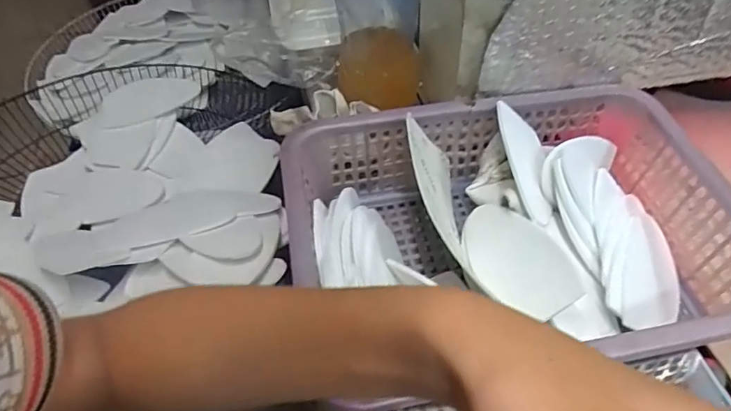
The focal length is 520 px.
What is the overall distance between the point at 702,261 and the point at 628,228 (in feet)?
0.188

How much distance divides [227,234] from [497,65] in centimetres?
29.9

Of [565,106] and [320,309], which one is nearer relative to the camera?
[320,309]

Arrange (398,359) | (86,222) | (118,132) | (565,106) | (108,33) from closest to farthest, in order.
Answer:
(398,359) < (565,106) < (86,222) < (118,132) < (108,33)

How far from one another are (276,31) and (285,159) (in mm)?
201

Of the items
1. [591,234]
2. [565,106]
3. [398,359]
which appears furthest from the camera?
[565,106]

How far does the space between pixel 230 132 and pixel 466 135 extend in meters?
0.342

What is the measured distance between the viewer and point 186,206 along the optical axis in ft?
1.880

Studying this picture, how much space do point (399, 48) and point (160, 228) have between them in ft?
1.025

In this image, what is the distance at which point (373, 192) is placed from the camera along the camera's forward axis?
18.75 inches

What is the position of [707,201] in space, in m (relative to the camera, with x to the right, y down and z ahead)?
(0.260, -0.003, 0.378)

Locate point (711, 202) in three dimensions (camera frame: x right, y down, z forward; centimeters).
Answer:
(26.0, -0.2, 37.5)

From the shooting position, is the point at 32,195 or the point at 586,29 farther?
the point at 32,195

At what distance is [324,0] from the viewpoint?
1.874 ft

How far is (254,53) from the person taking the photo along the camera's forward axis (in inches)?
22.62

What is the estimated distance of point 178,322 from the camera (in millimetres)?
273

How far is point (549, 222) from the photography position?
39.4 cm

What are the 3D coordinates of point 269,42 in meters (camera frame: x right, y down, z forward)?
(-0.103, -0.177, 0.561)

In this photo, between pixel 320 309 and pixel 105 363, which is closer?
pixel 320 309

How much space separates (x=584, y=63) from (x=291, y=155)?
0.263 metres

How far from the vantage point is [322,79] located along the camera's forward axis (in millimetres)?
587

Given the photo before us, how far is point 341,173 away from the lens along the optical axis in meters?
0.457

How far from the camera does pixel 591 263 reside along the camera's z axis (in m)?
0.378
